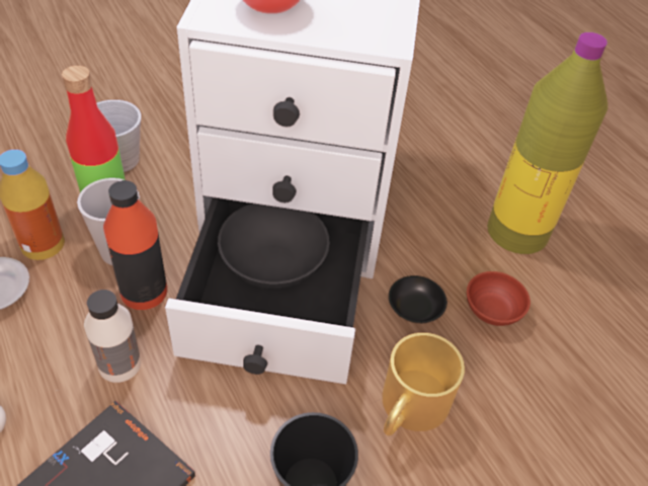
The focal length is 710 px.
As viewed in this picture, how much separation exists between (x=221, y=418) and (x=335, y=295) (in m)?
0.212

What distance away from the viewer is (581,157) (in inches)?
33.91

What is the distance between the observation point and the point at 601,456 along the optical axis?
0.794 meters

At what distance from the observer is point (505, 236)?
974mm

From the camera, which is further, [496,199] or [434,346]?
[496,199]

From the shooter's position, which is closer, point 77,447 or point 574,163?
point 77,447

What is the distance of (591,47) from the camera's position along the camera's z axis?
771mm

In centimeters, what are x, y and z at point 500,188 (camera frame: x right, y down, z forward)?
(23.7, -7.3, 95.6)

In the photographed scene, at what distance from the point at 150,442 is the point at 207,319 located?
0.470ft

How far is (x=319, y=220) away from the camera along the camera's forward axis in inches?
36.39

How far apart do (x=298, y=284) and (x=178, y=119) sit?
1.257 feet

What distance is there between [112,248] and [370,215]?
0.972 feet

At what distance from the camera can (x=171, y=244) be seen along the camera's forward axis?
0.958 meters

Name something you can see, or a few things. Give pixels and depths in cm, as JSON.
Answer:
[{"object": "bottle", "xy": [89, 133], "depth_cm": 85.6}, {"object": "bowl", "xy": [417, 299], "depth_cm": 91.8}]

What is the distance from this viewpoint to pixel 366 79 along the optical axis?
697 millimetres

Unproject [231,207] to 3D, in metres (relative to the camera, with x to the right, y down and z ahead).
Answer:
(-0.126, -0.049, 0.972)

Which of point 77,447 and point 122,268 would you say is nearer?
point 77,447

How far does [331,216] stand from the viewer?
95.5 cm
